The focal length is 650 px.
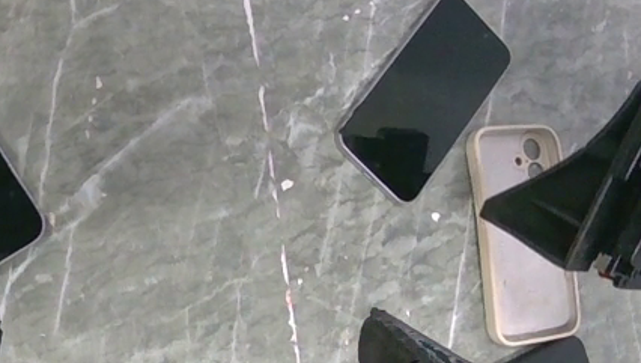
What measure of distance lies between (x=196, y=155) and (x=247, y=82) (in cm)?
5.9

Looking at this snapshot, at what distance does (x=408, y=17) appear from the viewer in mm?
475

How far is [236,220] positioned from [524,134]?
0.774 feet

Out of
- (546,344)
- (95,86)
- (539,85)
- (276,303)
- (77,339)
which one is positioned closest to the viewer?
(77,339)

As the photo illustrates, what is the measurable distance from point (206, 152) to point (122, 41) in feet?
0.266

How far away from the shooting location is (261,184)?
401mm

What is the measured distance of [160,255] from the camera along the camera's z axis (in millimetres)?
363

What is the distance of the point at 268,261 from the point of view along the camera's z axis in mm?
395

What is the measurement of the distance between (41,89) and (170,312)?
0.475 feet

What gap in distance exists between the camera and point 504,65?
1.648ft

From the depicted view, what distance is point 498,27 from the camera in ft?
1.683

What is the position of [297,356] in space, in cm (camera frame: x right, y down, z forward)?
(-1.5, 10.7, 39.5)

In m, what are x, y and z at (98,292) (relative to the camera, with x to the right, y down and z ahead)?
(-0.122, 0.061, 0.342)

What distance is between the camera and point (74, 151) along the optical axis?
348mm

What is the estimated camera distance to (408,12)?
0.475m

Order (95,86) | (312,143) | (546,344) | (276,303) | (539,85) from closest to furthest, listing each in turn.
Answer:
1. (95,86)
2. (276,303)
3. (312,143)
4. (546,344)
5. (539,85)

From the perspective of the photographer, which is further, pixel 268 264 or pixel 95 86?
pixel 268 264

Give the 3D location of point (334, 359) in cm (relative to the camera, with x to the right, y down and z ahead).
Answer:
(0.8, 11.1, 40.7)

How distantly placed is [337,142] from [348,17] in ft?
0.283

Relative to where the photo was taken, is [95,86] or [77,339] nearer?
[77,339]

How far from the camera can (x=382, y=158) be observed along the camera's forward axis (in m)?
0.440

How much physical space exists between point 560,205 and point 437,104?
123mm

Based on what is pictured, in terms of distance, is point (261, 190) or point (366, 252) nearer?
point (261, 190)
